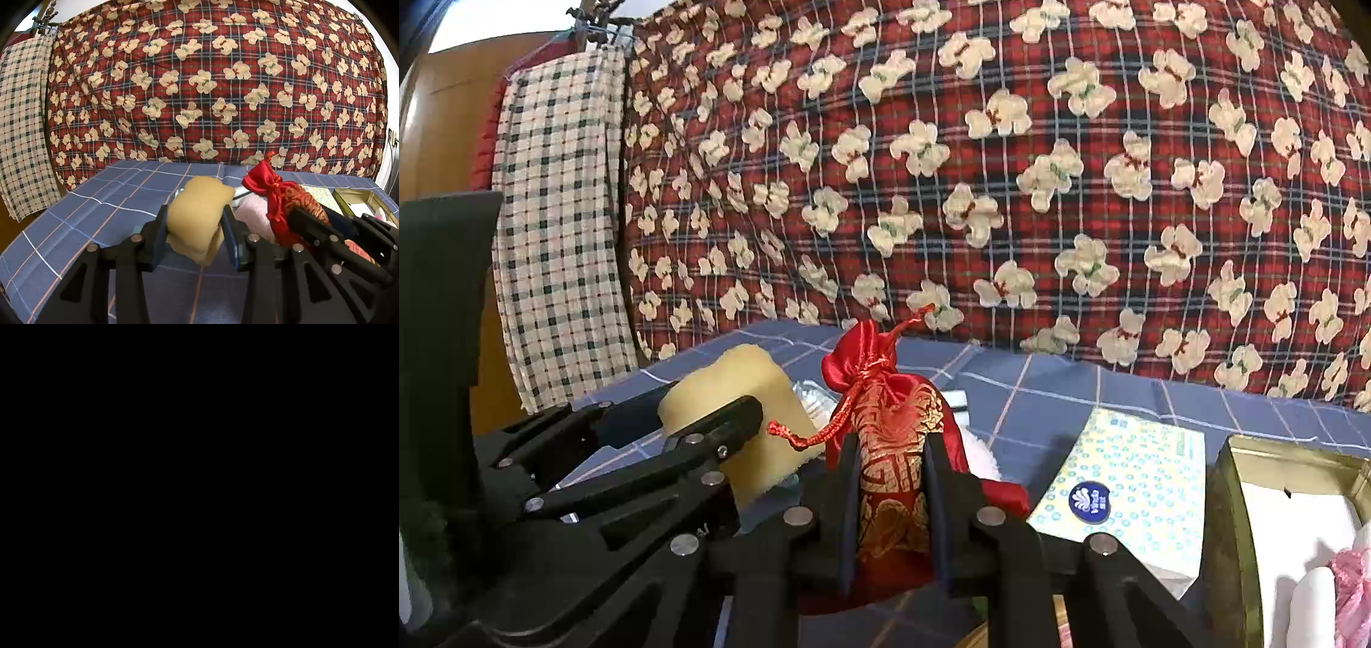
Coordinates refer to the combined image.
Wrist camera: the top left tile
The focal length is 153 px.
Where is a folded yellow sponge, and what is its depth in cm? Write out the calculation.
Location: (199, 214)
Endpoints: (167, 211), (218, 224)
Apparent size = sqrt((218 - 167)^2 + (224 - 211)^2) = 53 px
Actual size ≈ 3.7 cm
Depth = focal length * actual size / apparent size = 153 * 3.7 / 53 = 10.7 cm
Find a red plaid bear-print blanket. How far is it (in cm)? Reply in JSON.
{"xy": [212, 87], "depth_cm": 36.5}
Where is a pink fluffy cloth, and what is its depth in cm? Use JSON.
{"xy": [252, 214], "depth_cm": 19.2}
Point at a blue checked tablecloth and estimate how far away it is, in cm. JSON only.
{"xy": [99, 212], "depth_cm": 24.5}
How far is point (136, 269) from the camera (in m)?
0.054
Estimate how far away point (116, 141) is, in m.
0.515
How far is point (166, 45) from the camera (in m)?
0.331
